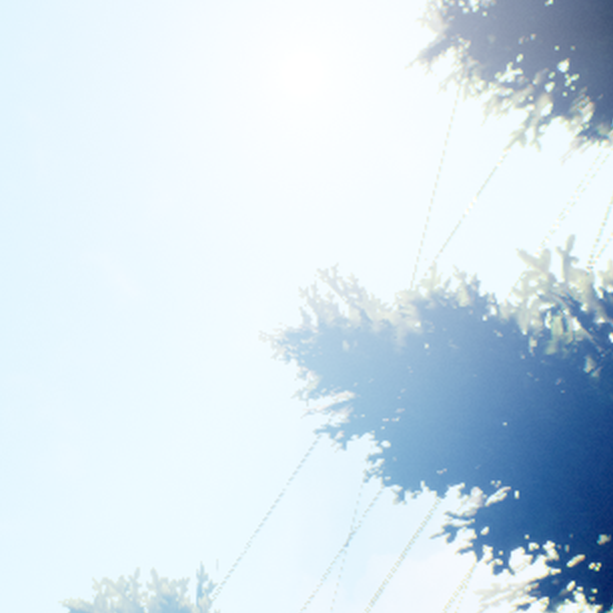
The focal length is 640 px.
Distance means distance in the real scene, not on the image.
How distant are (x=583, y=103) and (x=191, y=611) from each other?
920 centimetres

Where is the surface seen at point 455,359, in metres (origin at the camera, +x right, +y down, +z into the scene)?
(1.80, 0.74, 8.50)

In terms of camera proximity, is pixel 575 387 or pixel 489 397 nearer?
pixel 575 387

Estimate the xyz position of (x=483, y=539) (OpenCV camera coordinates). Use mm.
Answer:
(1910, 2608, 7189)

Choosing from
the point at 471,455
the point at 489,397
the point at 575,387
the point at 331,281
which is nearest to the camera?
the point at 575,387

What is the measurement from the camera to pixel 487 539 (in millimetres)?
7181

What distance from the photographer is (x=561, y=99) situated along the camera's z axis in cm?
1084

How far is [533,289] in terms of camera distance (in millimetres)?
8414

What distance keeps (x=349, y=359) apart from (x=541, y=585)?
3.22 meters

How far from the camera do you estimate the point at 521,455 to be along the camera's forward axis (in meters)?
6.87

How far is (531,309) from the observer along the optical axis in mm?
7583

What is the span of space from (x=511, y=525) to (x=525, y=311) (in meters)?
2.31

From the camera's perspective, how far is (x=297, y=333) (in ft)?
31.4

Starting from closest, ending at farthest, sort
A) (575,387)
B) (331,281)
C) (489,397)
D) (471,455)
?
(575,387) → (489,397) → (471,455) → (331,281)

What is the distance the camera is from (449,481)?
7.65 m

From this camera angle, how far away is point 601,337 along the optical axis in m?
6.99

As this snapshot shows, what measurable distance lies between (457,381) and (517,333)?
81 centimetres

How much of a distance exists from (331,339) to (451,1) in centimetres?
580

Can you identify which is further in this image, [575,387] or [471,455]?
[471,455]

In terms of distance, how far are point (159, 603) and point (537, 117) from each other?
8.68m

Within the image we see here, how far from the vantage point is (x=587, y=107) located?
1070 centimetres

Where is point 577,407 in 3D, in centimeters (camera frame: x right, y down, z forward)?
(244, 99, 637)
